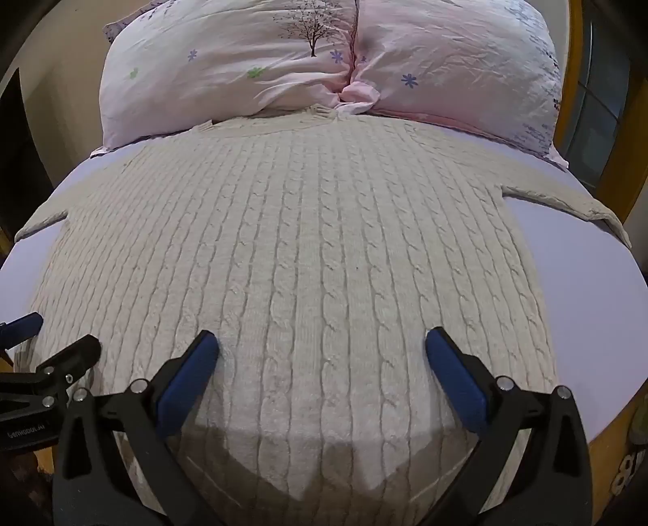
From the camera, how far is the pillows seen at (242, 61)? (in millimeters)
roughly 241 millimeters
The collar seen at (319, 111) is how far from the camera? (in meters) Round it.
roughly 0.28 meters
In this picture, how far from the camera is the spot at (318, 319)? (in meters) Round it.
roughly 0.11 meters
